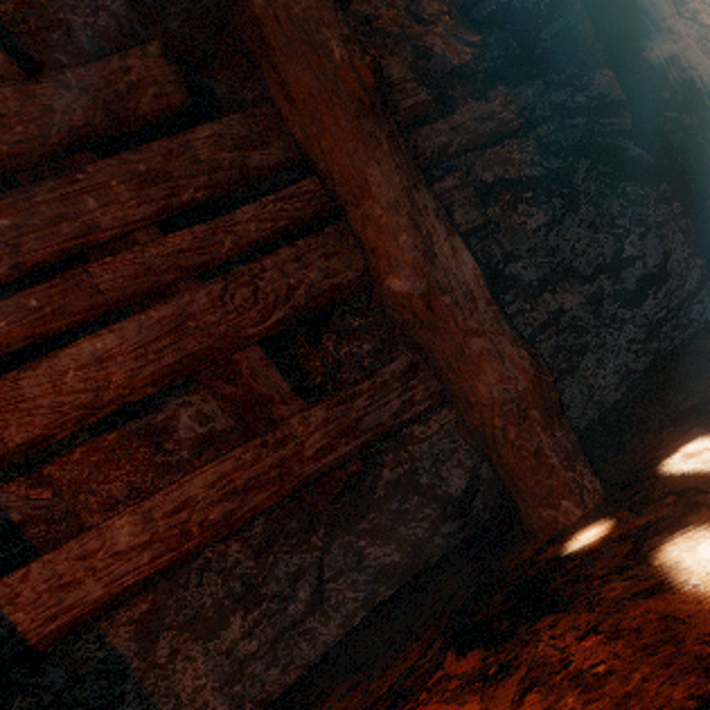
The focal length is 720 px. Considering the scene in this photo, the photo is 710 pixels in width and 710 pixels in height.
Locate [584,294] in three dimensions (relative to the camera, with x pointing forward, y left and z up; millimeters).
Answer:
(3714, -1221, 323)

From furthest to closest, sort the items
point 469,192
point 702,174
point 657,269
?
point 657,269
point 702,174
point 469,192

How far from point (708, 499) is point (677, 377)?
1570 millimetres

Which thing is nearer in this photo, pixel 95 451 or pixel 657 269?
pixel 95 451

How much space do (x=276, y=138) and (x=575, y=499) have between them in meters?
1.72

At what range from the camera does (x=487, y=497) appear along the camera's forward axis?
350cm

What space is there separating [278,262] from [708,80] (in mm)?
2403

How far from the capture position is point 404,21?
3.57 meters

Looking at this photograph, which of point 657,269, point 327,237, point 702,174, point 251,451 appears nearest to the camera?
point 251,451

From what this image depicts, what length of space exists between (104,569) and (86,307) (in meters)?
0.83

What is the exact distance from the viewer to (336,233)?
2824mm

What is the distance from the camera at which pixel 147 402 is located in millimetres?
3249

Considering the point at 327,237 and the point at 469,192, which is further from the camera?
the point at 469,192

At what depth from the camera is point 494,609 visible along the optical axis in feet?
6.98

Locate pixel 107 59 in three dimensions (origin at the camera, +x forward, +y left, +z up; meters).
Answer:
(2.71, 0.78, 0.96)

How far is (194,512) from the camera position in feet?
8.17

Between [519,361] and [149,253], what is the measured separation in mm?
1308

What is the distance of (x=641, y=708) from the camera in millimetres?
1348

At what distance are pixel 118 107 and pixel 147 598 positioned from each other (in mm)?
1855

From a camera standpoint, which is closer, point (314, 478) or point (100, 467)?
point (314, 478)

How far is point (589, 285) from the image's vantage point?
3.73 metres

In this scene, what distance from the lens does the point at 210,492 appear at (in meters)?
2.51

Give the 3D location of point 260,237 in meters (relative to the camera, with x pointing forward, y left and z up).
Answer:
(2.75, 0.31, 0.41)
